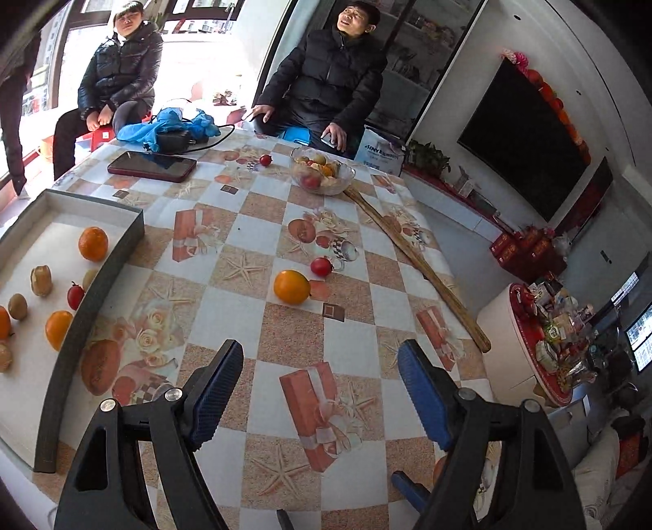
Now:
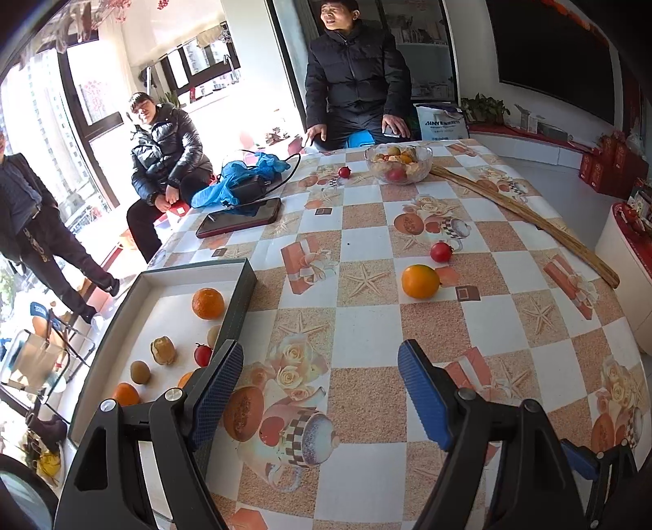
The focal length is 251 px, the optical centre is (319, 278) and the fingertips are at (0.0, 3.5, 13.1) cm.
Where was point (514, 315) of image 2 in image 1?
[373, 345]
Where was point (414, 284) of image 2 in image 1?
[285, 287]
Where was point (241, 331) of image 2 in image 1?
[115, 282]
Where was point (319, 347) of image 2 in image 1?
[181, 319]
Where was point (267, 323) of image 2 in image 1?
[141, 281]
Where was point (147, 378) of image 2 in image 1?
[23, 316]
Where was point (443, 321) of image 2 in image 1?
[302, 329]
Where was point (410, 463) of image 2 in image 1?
[248, 453]
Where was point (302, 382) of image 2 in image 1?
[158, 349]
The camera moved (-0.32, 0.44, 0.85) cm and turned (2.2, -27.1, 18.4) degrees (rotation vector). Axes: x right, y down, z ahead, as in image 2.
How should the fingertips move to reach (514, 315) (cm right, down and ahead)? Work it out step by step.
Match in image 1: (373, 345)
Lens distortion: too large to triangulate
Estimated depth ~ 19.2 cm
Right of the camera ~ 19.3 cm
Down from the camera ~ 3.7 cm
Offset = (right, down, depth) - fingertips = (19.3, 3.7, 19.2) - (0.0, 3.5, 13.1) = (19.3, 0.2, 6.1) cm
Would the fingertips close on that exact spot? no
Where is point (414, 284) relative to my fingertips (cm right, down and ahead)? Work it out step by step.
Match in image 1: (285, 287)
Lens distortion: small
Without the rotation = (285, 287) rotated by (-2.2, 27.1, -18.4) degrees = (412, 288)
Disparity in y = 288 - 284 = 4 px, too small to triangulate
Estimated depth ~ 21.9 cm
Right of the camera ~ 8.7 cm
Down from the camera ~ 0.5 cm
Offset = (right, down, depth) - fingertips = (8.7, 0.5, 21.9) - (0.0, 3.5, 13.1) = (8.7, -3.0, 8.8) cm
Would the fingertips close on that exact spot? no
